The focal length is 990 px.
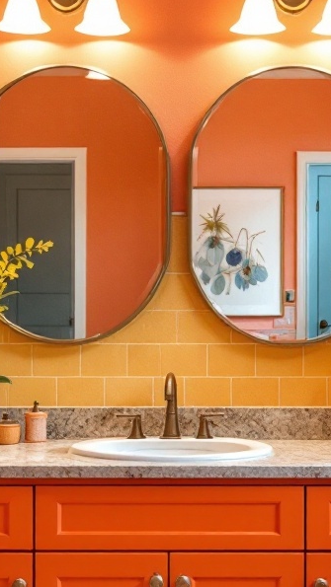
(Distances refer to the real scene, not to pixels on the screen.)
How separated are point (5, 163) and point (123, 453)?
1.07 metres

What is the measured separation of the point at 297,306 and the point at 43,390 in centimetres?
86

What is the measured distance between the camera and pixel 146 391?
10.5ft

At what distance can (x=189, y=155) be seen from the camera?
3.23 metres

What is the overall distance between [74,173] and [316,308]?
2.91 ft

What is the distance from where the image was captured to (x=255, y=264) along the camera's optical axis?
3187 mm

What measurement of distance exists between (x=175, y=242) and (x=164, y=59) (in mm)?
587

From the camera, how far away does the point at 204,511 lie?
103 inches

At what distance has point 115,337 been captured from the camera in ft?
10.5

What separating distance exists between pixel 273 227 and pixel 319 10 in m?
0.72

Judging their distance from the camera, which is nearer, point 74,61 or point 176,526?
point 176,526

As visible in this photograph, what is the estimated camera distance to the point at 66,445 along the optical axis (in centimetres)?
302

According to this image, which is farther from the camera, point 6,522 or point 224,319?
point 224,319

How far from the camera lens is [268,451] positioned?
2.73 metres

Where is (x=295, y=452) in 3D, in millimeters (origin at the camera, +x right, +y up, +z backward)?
(377, -459, -2837)

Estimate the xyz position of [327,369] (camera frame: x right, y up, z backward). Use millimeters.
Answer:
(526, -247, -3208)

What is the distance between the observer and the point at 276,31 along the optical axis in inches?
127

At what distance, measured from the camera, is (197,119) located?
325 cm

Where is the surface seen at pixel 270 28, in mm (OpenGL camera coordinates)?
(331, 836, -3209)

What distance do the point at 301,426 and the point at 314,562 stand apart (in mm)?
648
